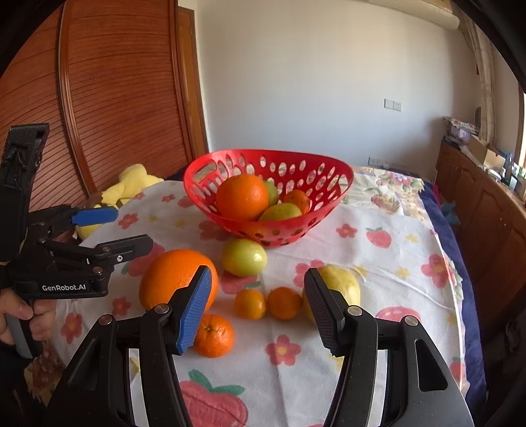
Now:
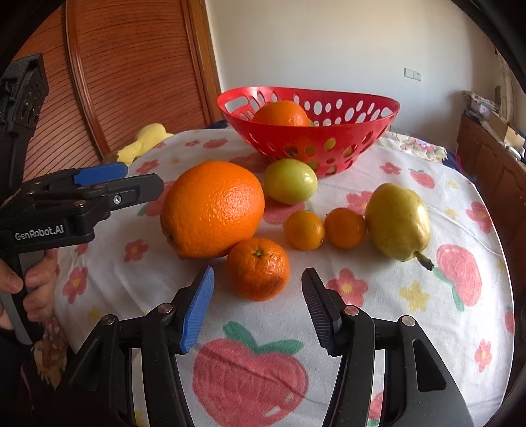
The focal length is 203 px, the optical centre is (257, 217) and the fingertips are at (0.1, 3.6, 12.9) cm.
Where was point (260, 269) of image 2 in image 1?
[209, 340]
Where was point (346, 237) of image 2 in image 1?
[284, 311]
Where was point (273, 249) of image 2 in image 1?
[219, 325]
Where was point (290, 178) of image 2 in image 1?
[241, 259]
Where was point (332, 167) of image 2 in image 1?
[284, 241]
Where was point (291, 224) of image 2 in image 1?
[238, 301]
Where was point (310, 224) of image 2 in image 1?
[252, 303]
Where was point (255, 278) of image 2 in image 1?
[206, 345]
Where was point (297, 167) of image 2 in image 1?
[248, 249]
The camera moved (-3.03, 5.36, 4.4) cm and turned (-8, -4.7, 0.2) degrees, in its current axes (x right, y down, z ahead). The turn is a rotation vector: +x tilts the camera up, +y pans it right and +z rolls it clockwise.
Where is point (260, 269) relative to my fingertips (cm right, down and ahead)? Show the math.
Same point in image 1: (209, 340)
Lens distortion: too large to triangulate
Estimated depth ≈ 12.5 cm
Right of the camera = (x - centre x) · depth / focal length = (260 - 257) · 12.5 / 203 = 0.2 cm
Down from the camera = (y - centre y) · depth / focal length = (269 - 217) · 12.5 / 203 = 3.2 cm
Offset = (right, down, depth) - fingertips = (0.2, 3.2, 12.5) - (0.1, 3.6, 12.9) = (0.1, -0.4, -0.4) cm
Between the fingers? yes
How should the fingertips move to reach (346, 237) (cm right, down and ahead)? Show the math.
Same point in image 1: (284, 311)
Lens distortion: too large to triangulate
Estimated depth ≈ 15.5 cm
Right of the camera ≈ 7.3 cm
Down from the camera ≈ 1.6 cm
Offset = (right, down, depth) - fingertips = (7.3, 1.6, 15.5) - (0.1, 3.6, 12.9) = (7.2, -2.0, 2.6) cm
Between the fingers? no
